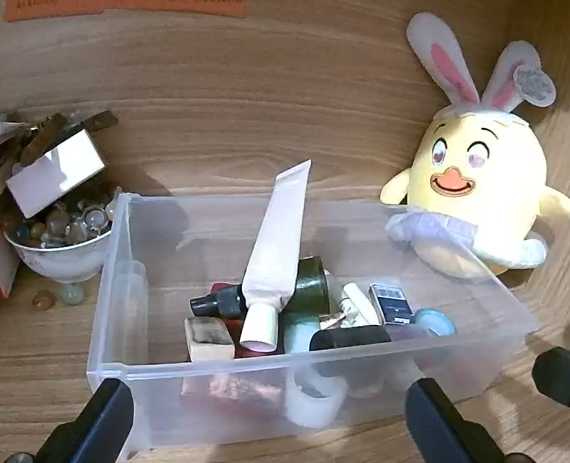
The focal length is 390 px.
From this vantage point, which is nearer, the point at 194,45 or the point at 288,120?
the point at 194,45

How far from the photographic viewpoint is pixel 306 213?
0.306 m

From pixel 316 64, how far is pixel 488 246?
0.227 meters

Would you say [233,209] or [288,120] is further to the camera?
[288,120]

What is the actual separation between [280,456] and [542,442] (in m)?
0.196

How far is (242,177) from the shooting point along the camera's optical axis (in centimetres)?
38.3

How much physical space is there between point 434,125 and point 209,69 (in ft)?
0.753

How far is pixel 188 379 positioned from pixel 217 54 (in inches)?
10.89

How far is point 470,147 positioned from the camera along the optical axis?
12.94 inches

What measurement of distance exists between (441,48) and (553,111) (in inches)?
5.62

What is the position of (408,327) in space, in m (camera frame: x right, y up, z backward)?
(0.083, -0.063, -0.246)

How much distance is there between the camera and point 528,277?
38.9 centimetres

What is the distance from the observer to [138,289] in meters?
0.268

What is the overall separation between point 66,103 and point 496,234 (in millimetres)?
385

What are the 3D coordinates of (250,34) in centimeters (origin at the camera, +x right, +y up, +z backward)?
(-2.9, 17.7, -31.6)

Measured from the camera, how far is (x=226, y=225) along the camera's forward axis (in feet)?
0.957

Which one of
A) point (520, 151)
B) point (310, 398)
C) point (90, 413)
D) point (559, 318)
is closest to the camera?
point (90, 413)

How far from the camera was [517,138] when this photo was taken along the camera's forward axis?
317 millimetres

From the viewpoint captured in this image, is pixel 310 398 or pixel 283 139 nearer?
pixel 310 398

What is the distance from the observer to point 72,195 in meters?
0.275

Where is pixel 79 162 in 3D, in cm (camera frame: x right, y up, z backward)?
(-14.6, 5.3, -24.9)

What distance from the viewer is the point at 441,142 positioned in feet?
1.173

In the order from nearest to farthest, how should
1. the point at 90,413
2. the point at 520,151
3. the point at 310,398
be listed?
the point at 90,413 → the point at 310,398 → the point at 520,151
